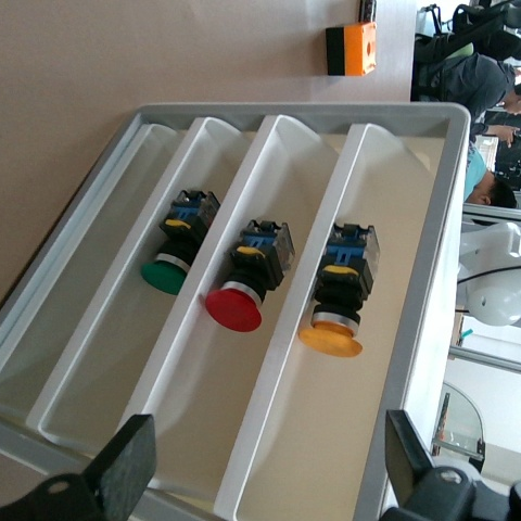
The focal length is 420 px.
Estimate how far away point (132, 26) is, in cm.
36.4
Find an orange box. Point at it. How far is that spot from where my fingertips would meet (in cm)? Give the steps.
Where the fingertips would meet: pixel (272, 424), depth ≈ 16.4 cm
Orange box: pixel (350, 42), depth ≈ 69.4 cm
Forward = object depth − fingertip depth = 69.4 − 16.4 = 53.0 cm
Right of the fingertips ≈ 9.6 cm
Down from the fingertips ≈ -43.1 cm
Total distance = √(forward² + right² + down²) = √(53.0² + 9.6² + (-43.1)²) = 69.0 cm
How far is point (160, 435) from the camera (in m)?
0.248
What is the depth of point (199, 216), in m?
0.309
